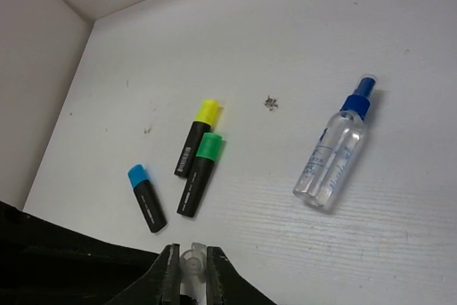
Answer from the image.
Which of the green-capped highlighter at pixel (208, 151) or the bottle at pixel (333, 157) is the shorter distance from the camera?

The bottle

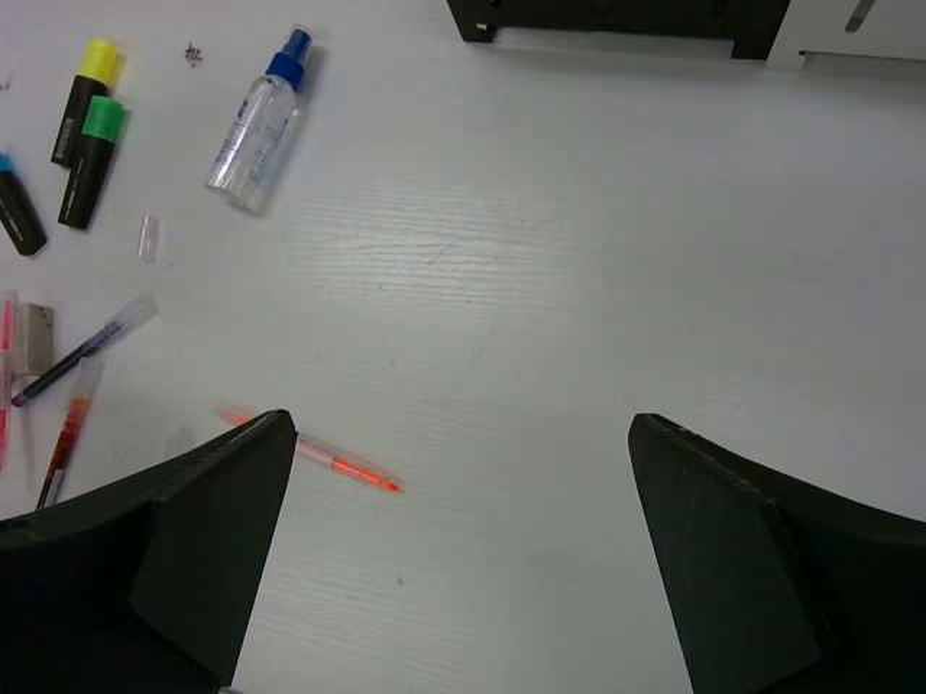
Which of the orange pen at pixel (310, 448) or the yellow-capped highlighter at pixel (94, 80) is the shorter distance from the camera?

The orange pen

